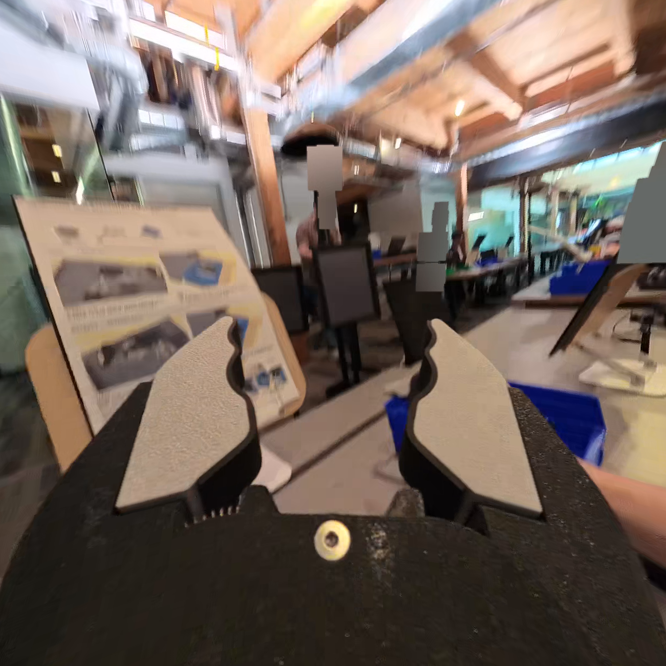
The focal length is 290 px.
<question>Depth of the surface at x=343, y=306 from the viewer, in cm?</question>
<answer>110.7 centimetres.</answer>
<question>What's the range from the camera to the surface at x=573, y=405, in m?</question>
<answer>0.499 metres.</answer>
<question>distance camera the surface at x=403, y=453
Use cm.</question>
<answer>7.7 centimetres.</answer>
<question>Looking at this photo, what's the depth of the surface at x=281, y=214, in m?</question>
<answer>3.205 metres.</answer>
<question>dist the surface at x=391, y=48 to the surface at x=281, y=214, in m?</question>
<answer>1.635 metres.</answer>
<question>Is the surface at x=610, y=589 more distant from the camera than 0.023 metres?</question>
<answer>Yes.</answer>
